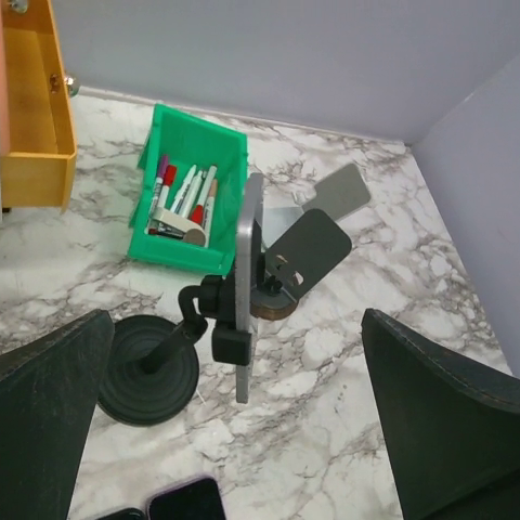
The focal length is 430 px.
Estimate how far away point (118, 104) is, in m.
0.570
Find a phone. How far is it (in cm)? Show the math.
Position in the image: (195, 501)
Endpoints: (153, 498), (220, 498)
Size in the image = 220 - 153 = 67 px
Physical size ≈ 6.5 cm
Distance = focal length × physical size / size in the image = 430 × 6.5 / 67 = 41.7 cm
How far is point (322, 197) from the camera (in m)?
0.574
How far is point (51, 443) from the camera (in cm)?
10.3
